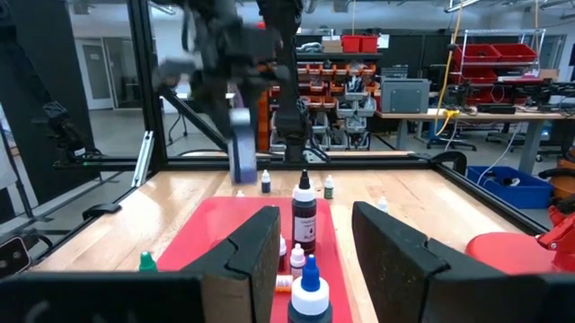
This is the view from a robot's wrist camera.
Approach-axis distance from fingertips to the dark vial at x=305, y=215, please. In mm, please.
206 mm
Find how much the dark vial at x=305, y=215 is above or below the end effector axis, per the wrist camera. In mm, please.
Down 125 mm
